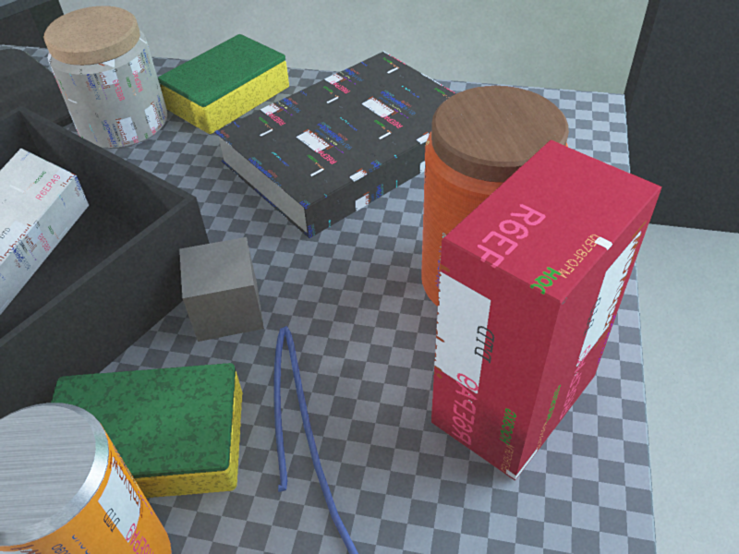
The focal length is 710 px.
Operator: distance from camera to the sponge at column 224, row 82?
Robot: 652 mm
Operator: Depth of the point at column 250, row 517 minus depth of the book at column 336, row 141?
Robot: -184 mm
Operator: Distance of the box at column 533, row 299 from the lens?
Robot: 306 mm
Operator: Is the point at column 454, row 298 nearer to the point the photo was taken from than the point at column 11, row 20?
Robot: yep
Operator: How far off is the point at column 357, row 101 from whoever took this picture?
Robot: 630 mm
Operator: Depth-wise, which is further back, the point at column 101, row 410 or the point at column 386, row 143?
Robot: the point at column 386, row 143
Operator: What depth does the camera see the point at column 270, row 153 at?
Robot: 583 mm
